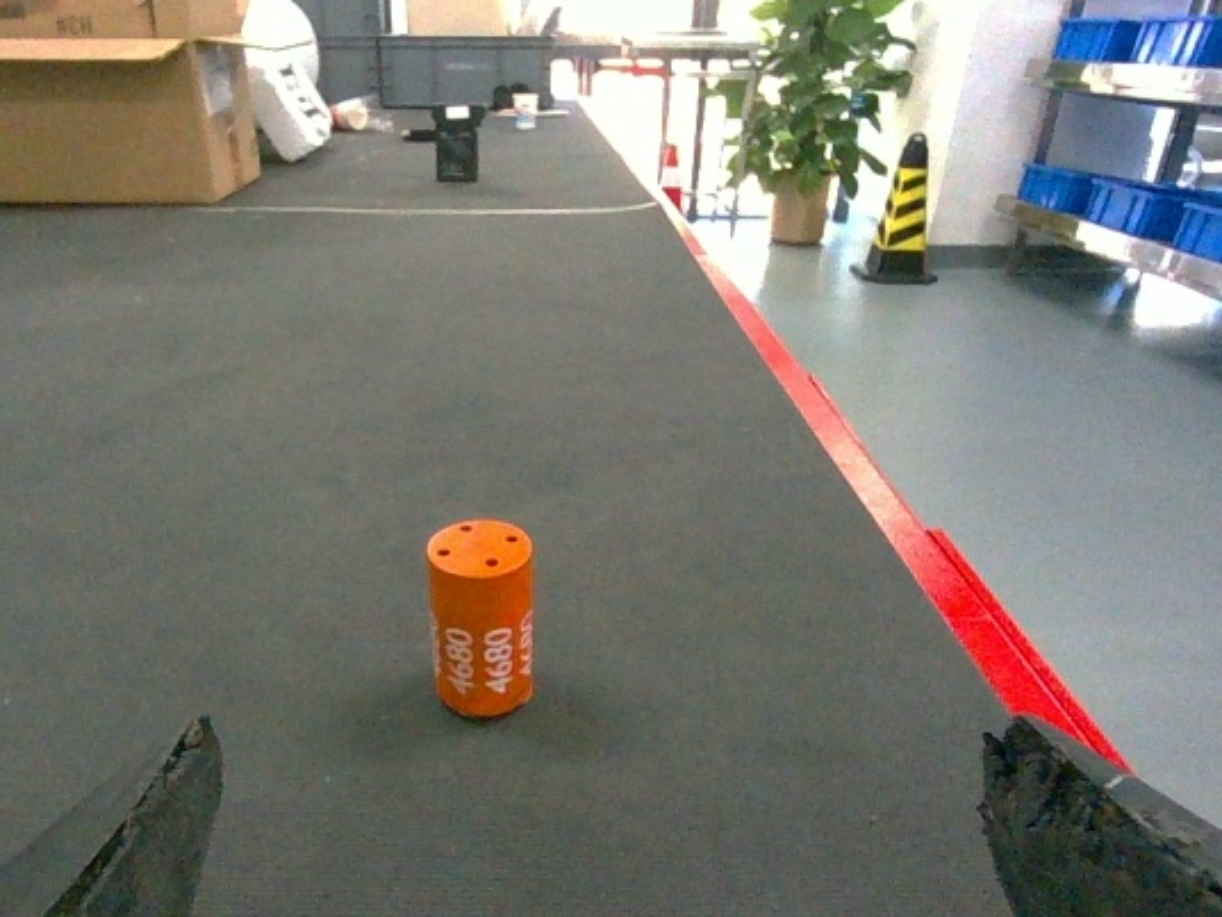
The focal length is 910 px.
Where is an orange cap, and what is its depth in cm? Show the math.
Position in the image: (483, 617)
Endpoints: (480, 519), (480, 717)
Size in the image = 717 - 519 = 198 px
Real size: about 8.7 cm
Distance from the camera = focal length * real size / size in the image = 910 * 8.7 / 198 = 40.0 cm
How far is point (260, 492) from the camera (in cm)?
59.9
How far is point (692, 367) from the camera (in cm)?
81.2
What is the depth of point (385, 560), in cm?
52.0
